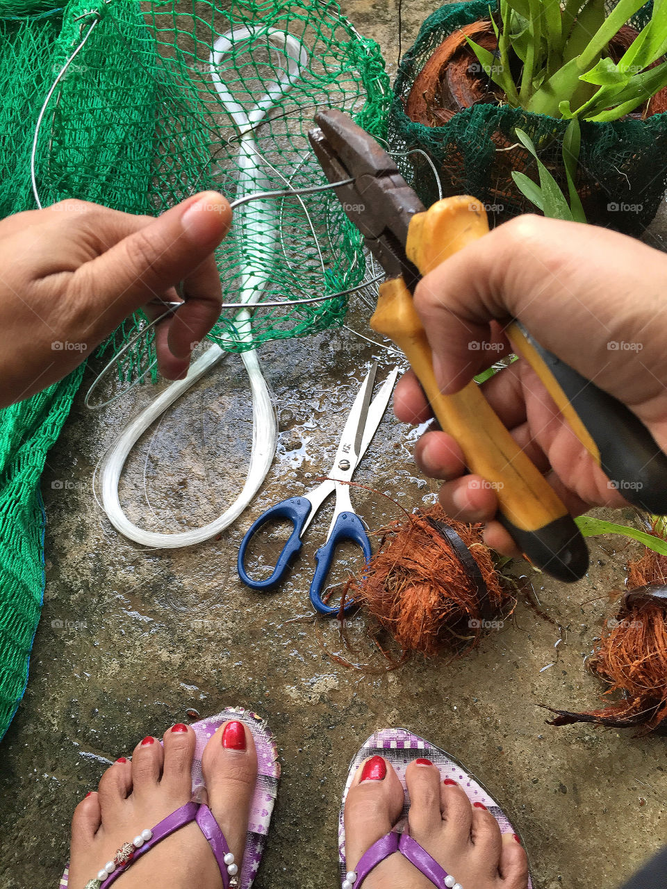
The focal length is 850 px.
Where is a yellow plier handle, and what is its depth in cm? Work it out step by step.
Location: (472, 406)
Edges: (411, 222), (563, 580)
Apparent span = √((563 - 411)² + (580 - 222)²) = 389 px
Real span ≈ 15.3 cm
Depth = focal length · real span / apparent span = 850 · 15.3 / 389 = 33.4 cm
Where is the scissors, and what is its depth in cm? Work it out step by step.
Location: (317, 497)
Edges: (272, 587), (396, 367)
Apparent span = √((396 - 272)² + (587 - 367)²) = 253 px
Real span ≈ 13.6 cm
Depth = focal length · real span / apparent span = 850 · 13.6 / 253 = 45.7 cm
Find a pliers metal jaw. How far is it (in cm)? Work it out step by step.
Location: (369, 190)
Edges: (326, 112), (415, 283)
Apparent span = √((415 - 326)² + (283 - 112)²) = 193 px
Real span ≈ 7.4 cm
Depth = focal length · real span / apparent span = 850 · 7.4 / 193 = 32.6 cm
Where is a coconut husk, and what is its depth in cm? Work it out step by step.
Location: (433, 583)
Edges: (380, 548), (495, 624)
Apparent span = √((495 - 380)² + (624 - 548)²) = 138 px
Real span ≈ 6.7 cm
Depth = focal length · real span / apparent span = 850 · 6.7 / 138 = 41.3 cm
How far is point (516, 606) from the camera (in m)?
0.436
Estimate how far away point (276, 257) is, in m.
0.530
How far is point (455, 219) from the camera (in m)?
0.314
